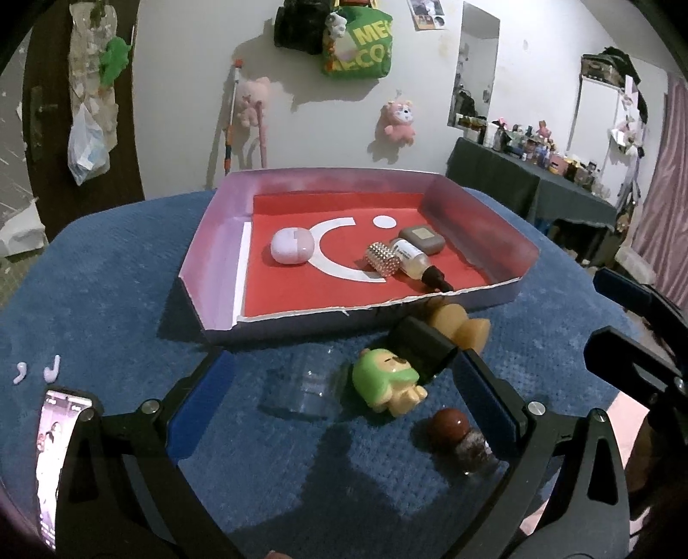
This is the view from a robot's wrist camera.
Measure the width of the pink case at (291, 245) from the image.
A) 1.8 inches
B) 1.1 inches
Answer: A) 1.8 inches
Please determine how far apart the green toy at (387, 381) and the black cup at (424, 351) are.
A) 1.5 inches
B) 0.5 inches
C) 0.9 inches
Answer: A) 1.5 inches
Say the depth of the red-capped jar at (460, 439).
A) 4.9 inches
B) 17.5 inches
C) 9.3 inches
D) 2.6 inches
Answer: A) 4.9 inches
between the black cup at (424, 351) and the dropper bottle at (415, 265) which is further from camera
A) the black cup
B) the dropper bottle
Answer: B) the dropper bottle
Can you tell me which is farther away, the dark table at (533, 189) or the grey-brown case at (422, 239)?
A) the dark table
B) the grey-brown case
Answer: A) the dark table
